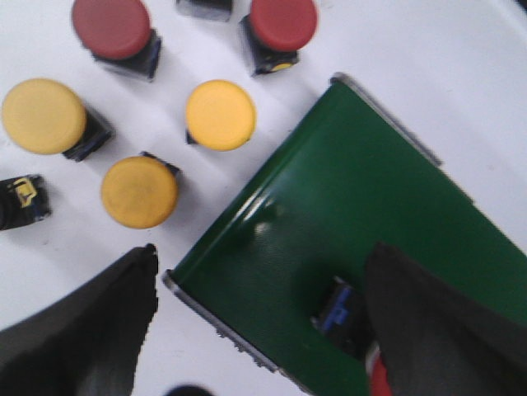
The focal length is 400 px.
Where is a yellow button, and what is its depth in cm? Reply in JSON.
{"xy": [43, 113], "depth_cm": 19.8}
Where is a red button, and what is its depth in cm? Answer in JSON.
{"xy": [112, 28], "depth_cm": 20.4}
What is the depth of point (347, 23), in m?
0.301
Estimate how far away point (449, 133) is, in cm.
31.8
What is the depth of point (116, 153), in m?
0.274
